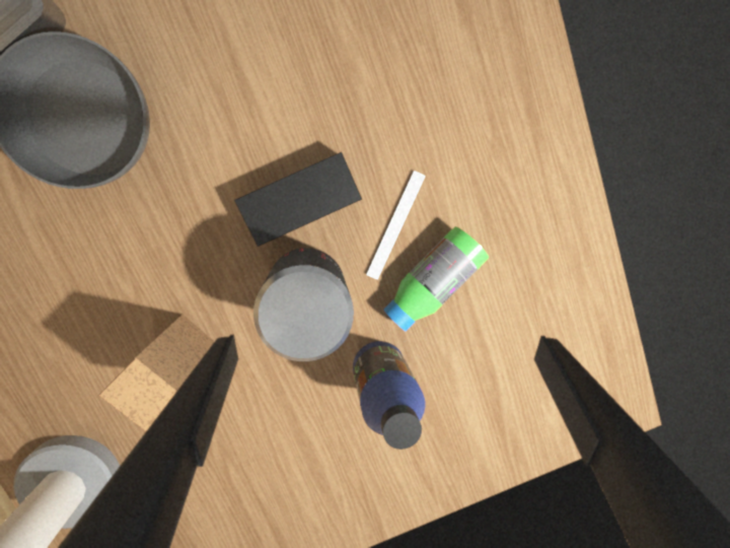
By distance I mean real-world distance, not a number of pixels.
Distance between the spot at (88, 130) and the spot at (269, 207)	6.6 inches
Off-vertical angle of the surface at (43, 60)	33 deg
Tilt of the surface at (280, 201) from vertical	90 deg
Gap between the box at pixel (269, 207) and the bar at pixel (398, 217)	1.5 inches
